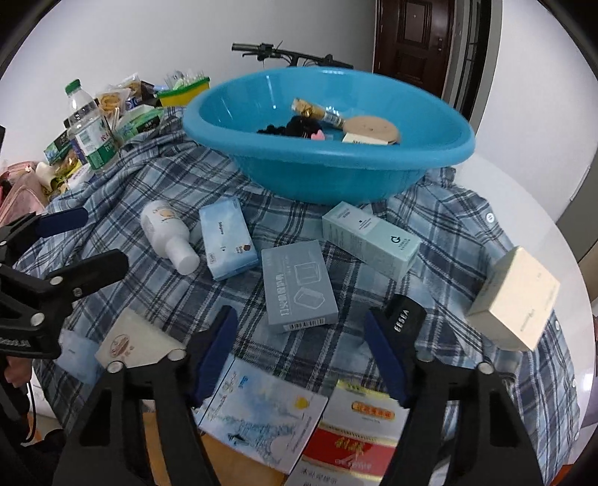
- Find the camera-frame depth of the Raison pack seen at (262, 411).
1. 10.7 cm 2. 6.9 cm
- 1
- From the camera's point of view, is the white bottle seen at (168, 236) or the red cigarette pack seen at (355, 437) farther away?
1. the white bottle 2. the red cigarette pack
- 1
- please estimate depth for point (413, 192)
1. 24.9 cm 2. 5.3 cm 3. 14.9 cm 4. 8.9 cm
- 1
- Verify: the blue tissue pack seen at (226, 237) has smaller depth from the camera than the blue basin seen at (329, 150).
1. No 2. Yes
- 1
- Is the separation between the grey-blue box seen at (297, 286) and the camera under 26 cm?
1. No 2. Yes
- 2
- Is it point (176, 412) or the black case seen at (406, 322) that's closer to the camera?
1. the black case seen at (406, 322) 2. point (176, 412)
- 2
